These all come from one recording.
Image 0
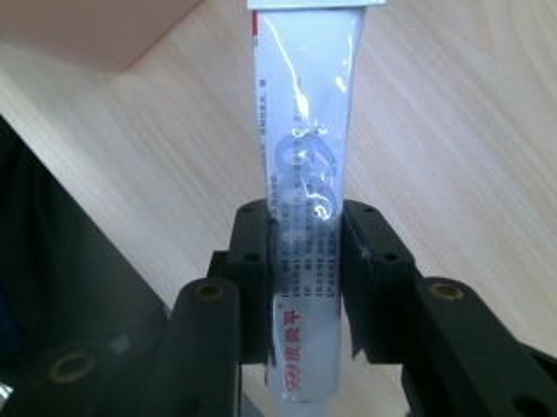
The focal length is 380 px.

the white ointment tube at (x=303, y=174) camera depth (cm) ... 9.1
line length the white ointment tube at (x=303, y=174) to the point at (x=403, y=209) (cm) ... 15.0
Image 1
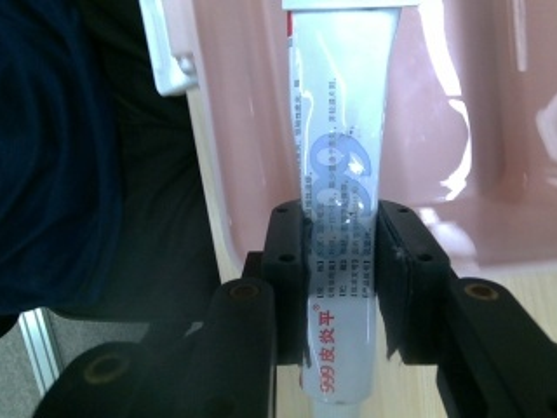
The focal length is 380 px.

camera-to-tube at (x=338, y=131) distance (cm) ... 8.9
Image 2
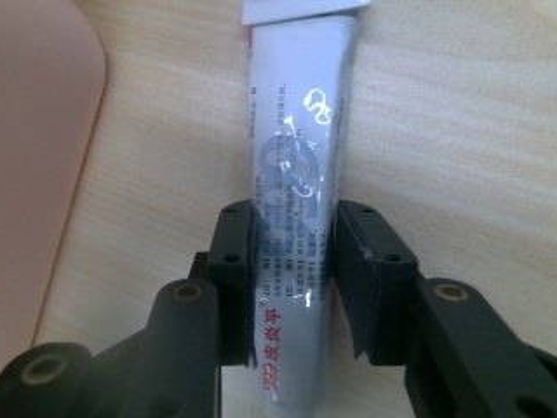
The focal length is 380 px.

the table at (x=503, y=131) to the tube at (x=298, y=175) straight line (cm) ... 6.2
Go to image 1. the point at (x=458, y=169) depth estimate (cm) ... 24.5
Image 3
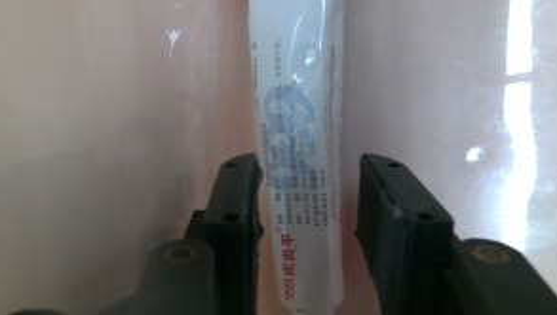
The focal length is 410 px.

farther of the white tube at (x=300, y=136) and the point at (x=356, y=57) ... point at (x=356, y=57)
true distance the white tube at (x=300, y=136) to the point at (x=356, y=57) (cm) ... 4.5
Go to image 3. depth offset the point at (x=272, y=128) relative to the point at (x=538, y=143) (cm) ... -2.0
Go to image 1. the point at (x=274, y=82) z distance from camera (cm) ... 25.2
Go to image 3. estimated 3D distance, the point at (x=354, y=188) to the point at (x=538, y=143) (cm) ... 5.6
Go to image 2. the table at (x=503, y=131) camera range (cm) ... 10.7
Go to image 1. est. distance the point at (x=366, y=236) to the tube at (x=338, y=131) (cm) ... 2.7
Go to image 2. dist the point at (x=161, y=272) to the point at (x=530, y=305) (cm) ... 11.2
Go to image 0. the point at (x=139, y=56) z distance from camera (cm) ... 21.4
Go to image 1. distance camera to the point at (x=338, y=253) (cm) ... 9.6
